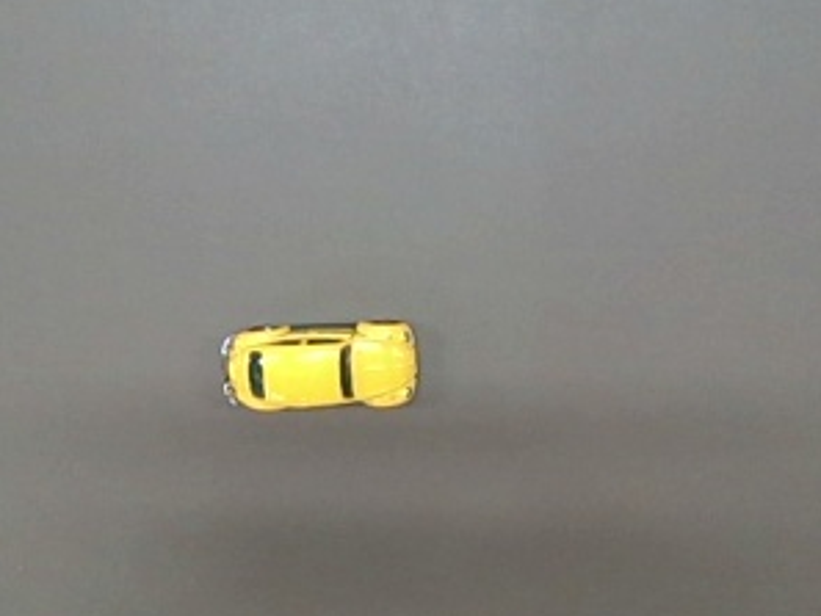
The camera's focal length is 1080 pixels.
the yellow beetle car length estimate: 11cm.
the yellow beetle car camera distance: 58cm.
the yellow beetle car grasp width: 5cm.
